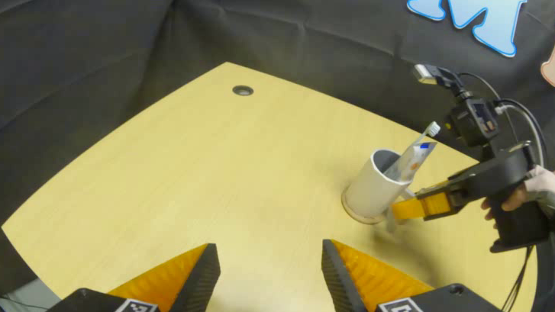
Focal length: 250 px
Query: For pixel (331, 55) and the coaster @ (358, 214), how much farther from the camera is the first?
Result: About 362mm.
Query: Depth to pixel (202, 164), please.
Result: About 441mm.
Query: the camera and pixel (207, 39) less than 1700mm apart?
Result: Yes.
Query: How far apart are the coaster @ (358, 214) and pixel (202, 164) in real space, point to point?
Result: About 311mm.
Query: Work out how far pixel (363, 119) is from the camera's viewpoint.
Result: About 690mm.
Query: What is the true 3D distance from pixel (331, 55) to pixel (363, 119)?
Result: About 305mm.
